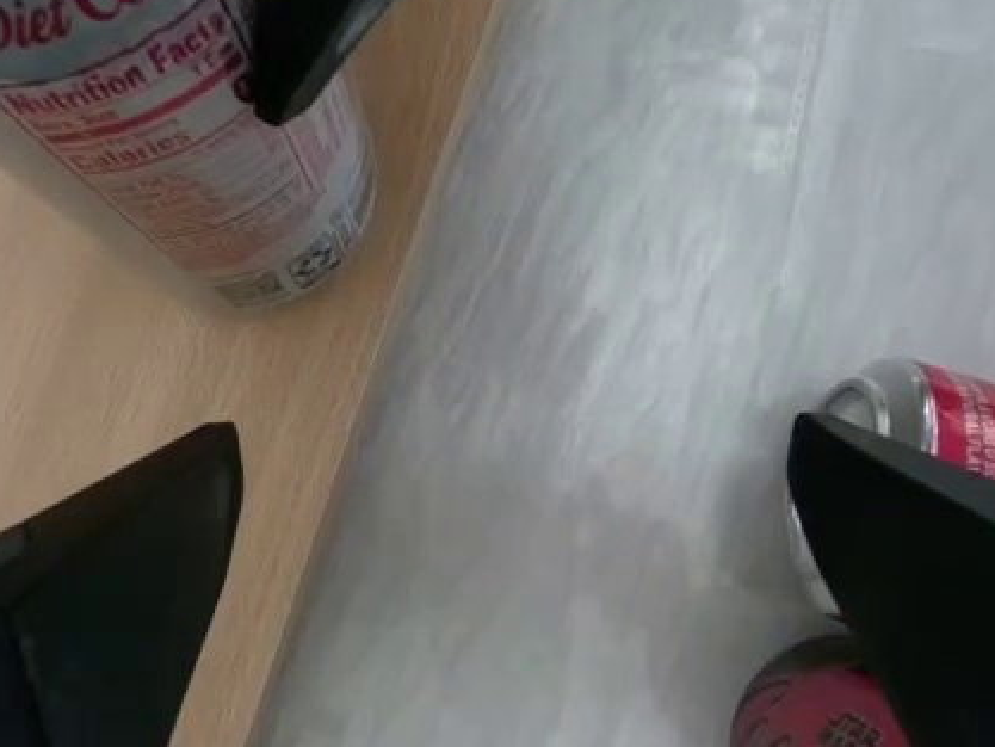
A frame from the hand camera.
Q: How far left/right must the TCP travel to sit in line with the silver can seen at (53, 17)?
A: Left by 2.1 inches
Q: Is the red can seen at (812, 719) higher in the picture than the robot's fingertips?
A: Nope
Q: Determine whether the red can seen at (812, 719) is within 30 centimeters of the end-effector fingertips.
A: Yep
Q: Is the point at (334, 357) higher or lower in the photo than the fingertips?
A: Higher
